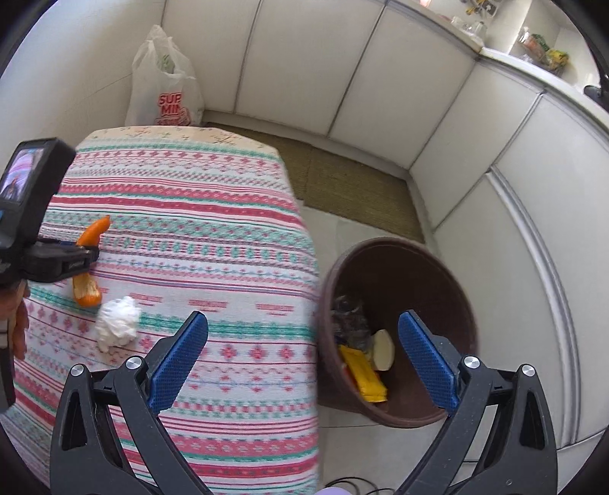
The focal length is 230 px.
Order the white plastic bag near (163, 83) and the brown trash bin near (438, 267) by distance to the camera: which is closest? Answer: brown trash bin
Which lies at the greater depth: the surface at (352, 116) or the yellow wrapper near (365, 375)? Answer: surface at (352, 116)
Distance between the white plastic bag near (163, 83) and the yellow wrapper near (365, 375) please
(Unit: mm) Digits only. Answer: 996
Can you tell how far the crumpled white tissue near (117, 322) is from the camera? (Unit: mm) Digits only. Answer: 158
